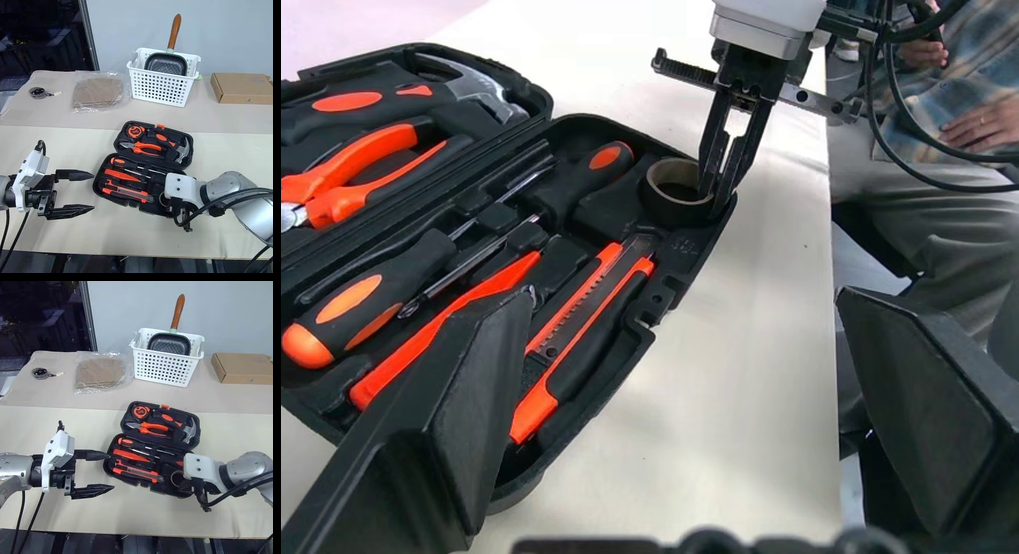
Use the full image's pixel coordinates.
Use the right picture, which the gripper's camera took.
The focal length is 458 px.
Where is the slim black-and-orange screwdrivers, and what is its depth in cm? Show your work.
Pixel: (378, 302)
Opposite edges: (354, 278), (386, 323)
Apparent size = √((386 − 354)² + (323 − 278)²) = 55 px
True size ≈ 2.4 cm
Depth = focal length × true size ÷ apparent size = 458 × 2.4 ÷ 55 = 20.0 cm
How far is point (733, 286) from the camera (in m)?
0.265
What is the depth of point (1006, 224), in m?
0.750
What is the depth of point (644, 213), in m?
0.269
